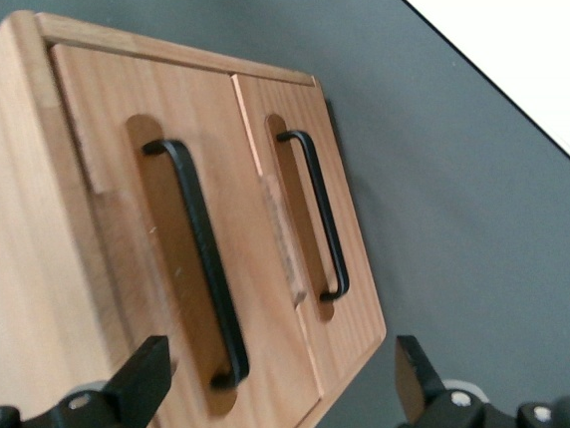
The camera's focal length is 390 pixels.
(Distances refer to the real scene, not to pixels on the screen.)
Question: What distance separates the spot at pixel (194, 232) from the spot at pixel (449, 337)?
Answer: About 35.2 cm

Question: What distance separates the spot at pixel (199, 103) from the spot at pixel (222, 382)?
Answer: About 20.8 cm

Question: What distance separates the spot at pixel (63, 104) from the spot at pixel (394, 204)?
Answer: About 35.0 cm

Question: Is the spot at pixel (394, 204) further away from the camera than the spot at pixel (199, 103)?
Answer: Yes

